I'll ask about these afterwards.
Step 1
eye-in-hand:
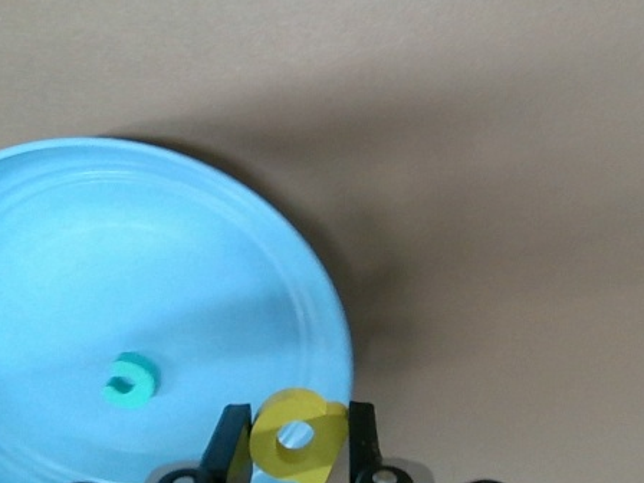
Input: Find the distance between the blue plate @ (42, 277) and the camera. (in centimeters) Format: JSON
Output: {"answer_cm": 24.0}
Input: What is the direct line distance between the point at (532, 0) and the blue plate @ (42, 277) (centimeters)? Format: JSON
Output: {"answer_cm": 23.0}
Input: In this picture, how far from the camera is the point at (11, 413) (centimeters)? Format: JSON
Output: {"answer_cm": 25.9}
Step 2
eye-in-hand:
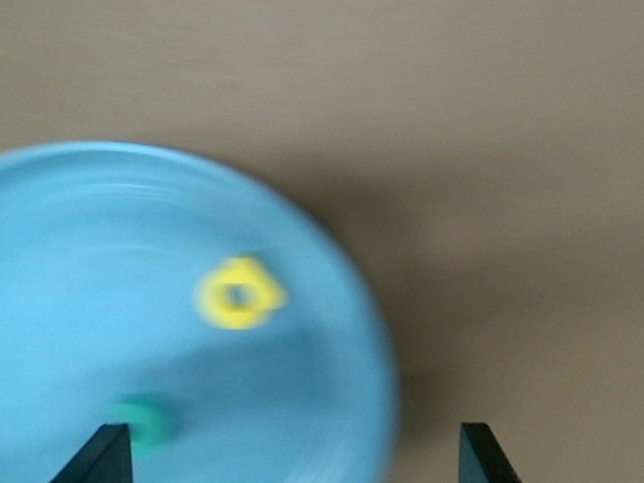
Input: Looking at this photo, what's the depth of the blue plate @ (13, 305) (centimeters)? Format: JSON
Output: {"answer_cm": 21.2}
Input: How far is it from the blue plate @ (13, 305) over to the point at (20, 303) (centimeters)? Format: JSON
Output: {"answer_cm": 0.3}
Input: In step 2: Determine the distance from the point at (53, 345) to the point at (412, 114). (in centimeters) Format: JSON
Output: {"answer_cm": 16.3}
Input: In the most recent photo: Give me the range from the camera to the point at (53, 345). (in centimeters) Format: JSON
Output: {"answer_cm": 21.6}
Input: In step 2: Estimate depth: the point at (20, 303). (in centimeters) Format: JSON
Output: {"answer_cm": 21.2}
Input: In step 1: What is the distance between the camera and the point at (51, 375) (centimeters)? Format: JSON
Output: {"answer_cm": 25.4}
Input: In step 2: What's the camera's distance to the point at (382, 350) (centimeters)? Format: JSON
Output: {"answer_cm": 22.7}
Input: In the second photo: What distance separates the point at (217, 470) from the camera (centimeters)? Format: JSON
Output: {"answer_cm": 22.8}
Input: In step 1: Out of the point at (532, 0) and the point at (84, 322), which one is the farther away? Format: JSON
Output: {"answer": "point at (84, 322)"}
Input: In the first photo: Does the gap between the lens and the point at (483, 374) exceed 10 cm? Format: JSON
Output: {"answer": true}
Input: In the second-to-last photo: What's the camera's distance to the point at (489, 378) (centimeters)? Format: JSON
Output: {"answer_cm": 26.4}
